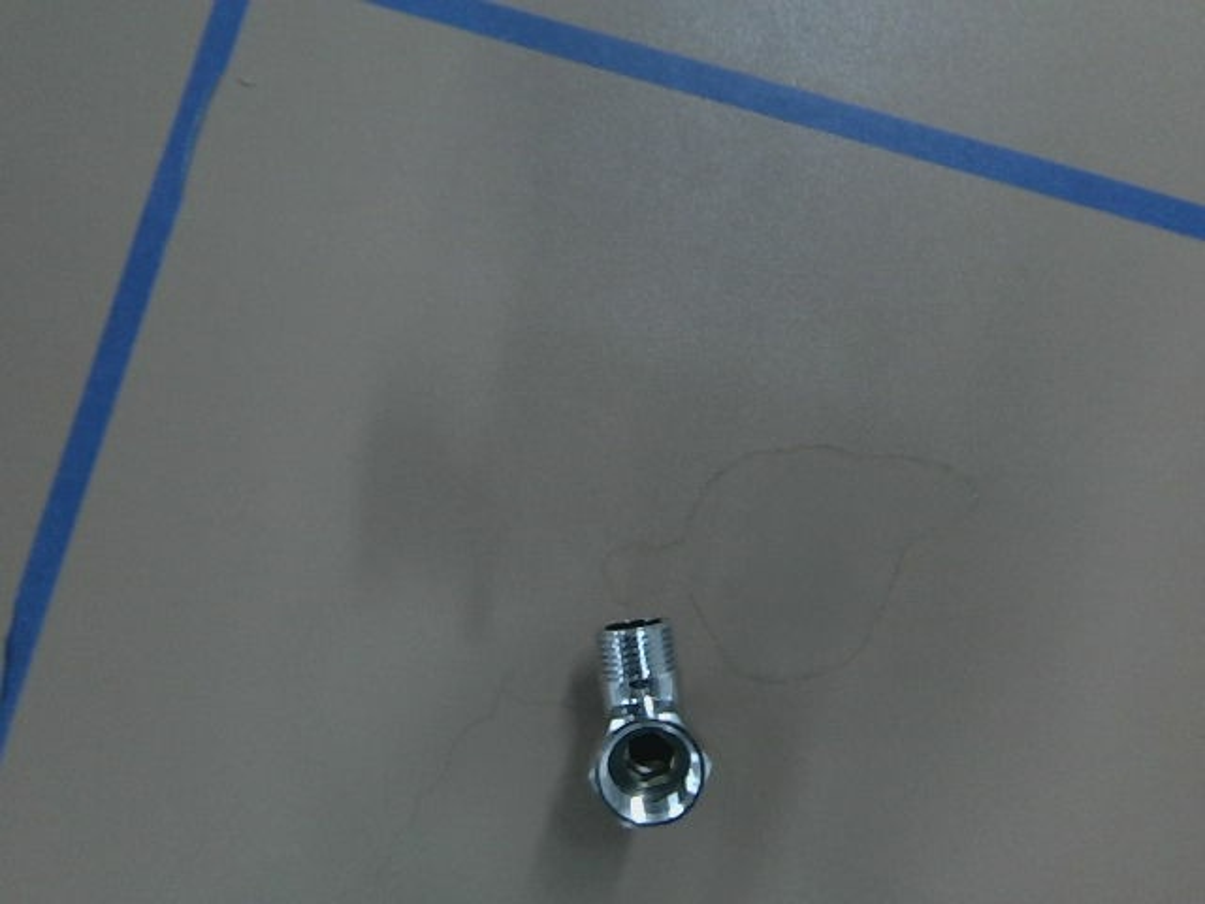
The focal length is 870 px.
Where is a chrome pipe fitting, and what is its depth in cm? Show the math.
Position in the image: (650, 771)
Endpoints: (607, 625), (665, 822)
Span in pixels = √((665 - 607)² + (822 - 625)²) = 205 px
Actual span ≈ 4.7 cm
Depth = focal length · actual span / span in pixels = 870 · 4.7 / 205 = 19.9 cm
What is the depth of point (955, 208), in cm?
25.2
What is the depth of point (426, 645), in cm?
24.9
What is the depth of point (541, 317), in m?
0.25
